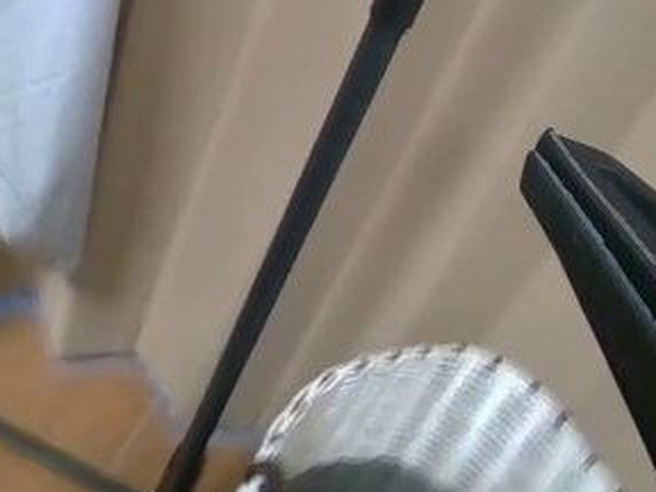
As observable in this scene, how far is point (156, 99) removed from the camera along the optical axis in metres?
0.77

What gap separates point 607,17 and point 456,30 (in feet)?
0.39

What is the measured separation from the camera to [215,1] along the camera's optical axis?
689 millimetres

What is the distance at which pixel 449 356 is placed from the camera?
656 millimetres

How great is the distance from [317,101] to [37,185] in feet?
0.97

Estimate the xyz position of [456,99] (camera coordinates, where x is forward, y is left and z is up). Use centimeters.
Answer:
(70.8, -11.8, 13.8)

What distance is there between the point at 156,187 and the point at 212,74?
0.18 meters

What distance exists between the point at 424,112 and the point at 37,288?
0.60m

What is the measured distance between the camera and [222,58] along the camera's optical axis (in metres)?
0.72

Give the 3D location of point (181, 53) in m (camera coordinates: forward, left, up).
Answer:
(0.734, 0.151, 0.198)

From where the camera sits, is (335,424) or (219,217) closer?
(335,424)

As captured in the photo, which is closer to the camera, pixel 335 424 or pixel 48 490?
pixel 335 424

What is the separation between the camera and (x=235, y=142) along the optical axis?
78.3 centimetres

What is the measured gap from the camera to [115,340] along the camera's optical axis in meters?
1.01

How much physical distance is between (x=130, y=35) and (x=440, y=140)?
334 mm

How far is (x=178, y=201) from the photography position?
843 millimetres

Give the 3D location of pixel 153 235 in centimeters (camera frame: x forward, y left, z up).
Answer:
(89.1, 21.5, 1.2)

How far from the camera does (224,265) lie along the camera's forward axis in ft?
2.98

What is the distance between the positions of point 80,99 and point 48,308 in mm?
413

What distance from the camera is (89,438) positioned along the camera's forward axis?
90.0 cm
